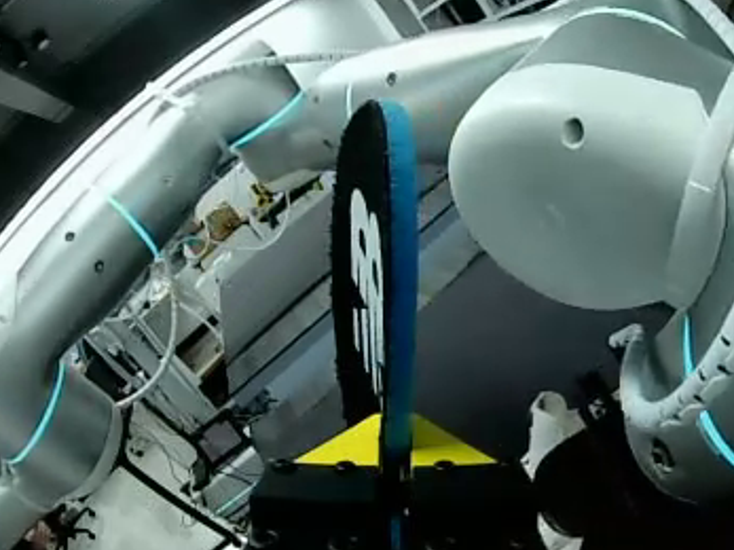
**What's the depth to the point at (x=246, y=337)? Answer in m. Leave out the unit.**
1.59

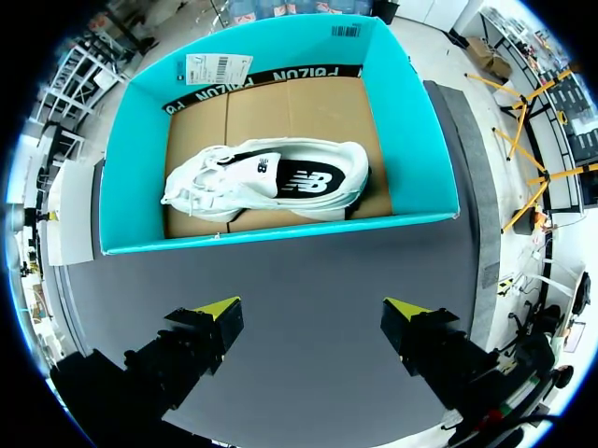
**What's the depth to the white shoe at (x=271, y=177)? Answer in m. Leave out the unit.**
0.19

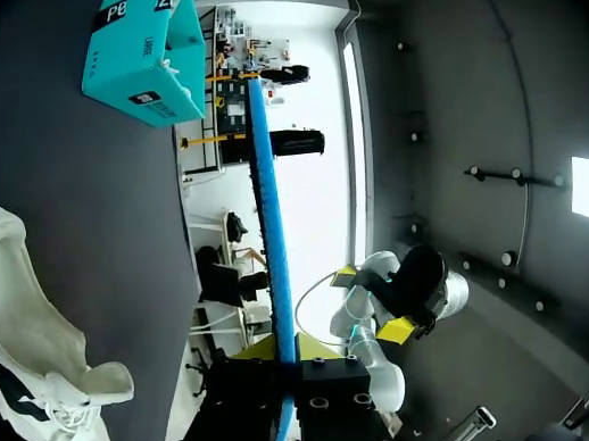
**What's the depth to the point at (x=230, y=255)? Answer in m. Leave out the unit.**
2.75

